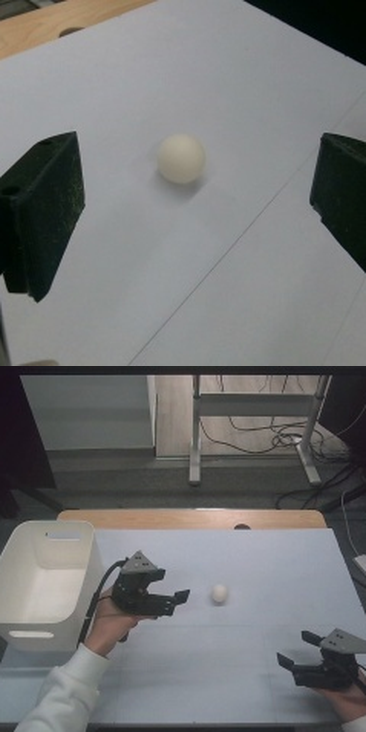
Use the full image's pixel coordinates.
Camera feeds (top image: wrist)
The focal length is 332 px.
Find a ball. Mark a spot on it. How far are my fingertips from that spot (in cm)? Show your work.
Where the fingertips would meet: pixel (191, 168), depth ≈ 10.8 cm
Ball: pixel (182, 159), depth ≈ 25.6 cm
Forward = object depth − fingertip depth = 25.6 − 10.8 = 14.8 cm
Right of the fingertips ≈ 0.0 cm
Down from the fingertips ≈ -1.4 cm
Straight-line distance = √(forward² + right² + down²) = √(14.8² + 0.0² + (-1.4)²) = 14.9 cm
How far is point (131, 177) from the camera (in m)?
0.28
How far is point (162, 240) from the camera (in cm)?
24.7
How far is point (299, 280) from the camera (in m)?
0.25
